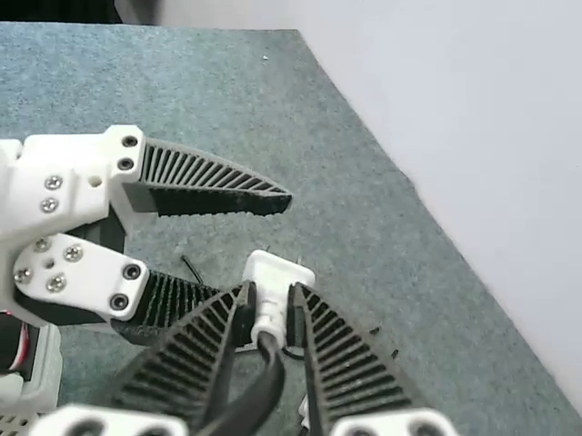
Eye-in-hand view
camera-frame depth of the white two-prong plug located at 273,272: 13 centimeters
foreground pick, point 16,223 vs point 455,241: Point 16,223
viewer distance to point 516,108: 47 centimeters
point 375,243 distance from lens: 53 centimeters
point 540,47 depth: 44 centimeters
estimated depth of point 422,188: 61 centimeters
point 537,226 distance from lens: 48 centimeters
